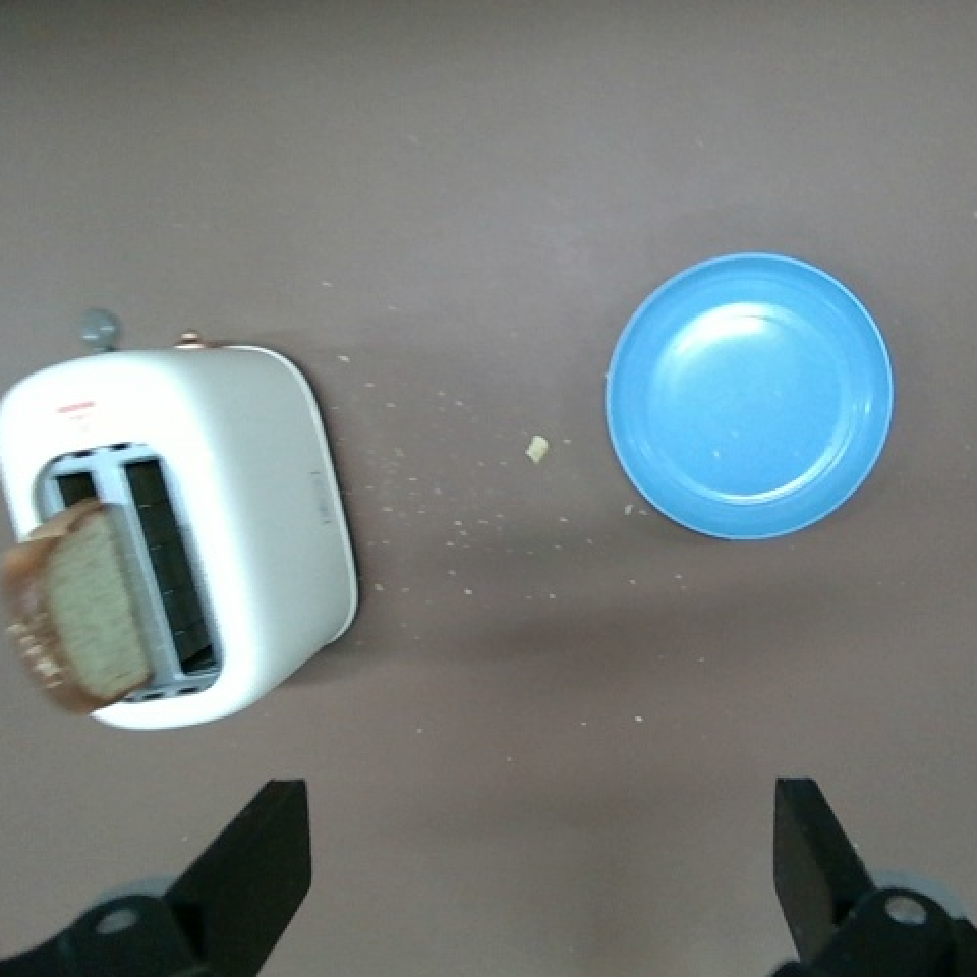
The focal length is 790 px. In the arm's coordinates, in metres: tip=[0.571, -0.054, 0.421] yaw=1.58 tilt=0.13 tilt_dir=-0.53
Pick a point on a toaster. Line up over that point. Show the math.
Toaster: pixel (196, 436)
Going straight down, the gripper lands at: (620, 464)
Error right in the image ≈ -0.231 m
Error up in the image ≈ 0.044 m
Image right, in the arm's axes = (cos(yaw), sin(yaw)) = (cos(1.58), sin(1.58)) = (-0.009, 1.000)
Image up, in the arm's axes = (-sin(yaw), cos(yaw)) = (-1.000, -0.009)
Move = error right × image right + error up × image up = -0.231 × (-0.009, 1.000) + 0.044 × (-1.000, -0.009) = (-0.042, -0.231) m
Goal = tip + move = (0.571, -0.054) + (-0.042, -0.231) = (0.529, -0.285) m
Distance to move = √((-0.042)² + (-0.231)²) = 0.235 m
Lined up to begin with (within 0.02 m)? 0.235 ≥ 0.02, so no
